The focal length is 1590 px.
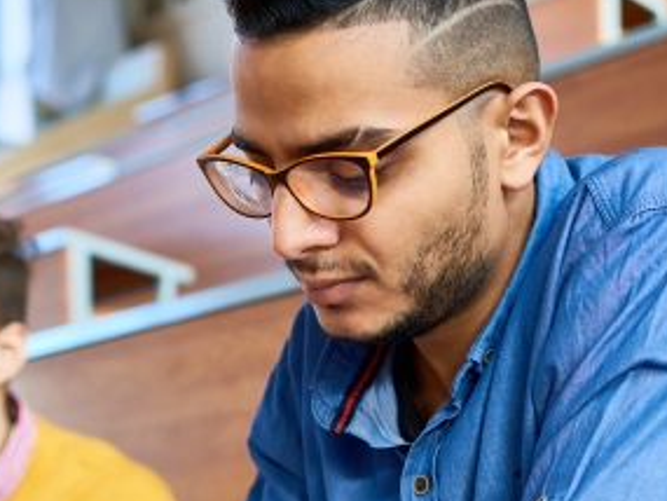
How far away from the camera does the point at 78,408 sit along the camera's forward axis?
188 centimetres

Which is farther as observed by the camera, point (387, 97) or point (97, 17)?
point (97, 17)

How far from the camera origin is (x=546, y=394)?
2.83ft

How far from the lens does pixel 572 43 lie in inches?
108

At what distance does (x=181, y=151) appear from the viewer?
8.13 feet

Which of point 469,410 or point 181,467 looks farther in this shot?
point 181,467

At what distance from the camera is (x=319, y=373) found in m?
0.98

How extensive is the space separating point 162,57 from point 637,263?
605 centimetres

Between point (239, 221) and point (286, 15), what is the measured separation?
1.45 m

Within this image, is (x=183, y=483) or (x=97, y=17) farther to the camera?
(x=97, y=17)

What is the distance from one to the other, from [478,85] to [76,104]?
6240mm

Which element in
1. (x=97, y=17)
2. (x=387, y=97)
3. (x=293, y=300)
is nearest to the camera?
(x=387, y=97)

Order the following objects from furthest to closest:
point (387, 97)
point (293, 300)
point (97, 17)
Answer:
point (97, 17) → point (293, 300) → point (387, 97)

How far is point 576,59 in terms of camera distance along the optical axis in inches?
69.4

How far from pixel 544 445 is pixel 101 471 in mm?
894

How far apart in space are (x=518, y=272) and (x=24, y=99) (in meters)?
6.39

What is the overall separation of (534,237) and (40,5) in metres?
6.45

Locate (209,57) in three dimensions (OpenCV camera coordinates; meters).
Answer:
(-0.54, -0.83, 6.95)

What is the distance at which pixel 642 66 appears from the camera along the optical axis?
1.72 metres

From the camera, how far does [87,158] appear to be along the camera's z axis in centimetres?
459

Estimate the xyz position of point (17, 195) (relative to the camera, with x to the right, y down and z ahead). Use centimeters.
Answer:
(-88, -15, 442)

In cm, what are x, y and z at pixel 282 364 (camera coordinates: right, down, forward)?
(-3, 8, 107)

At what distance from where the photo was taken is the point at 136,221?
2.54 meters
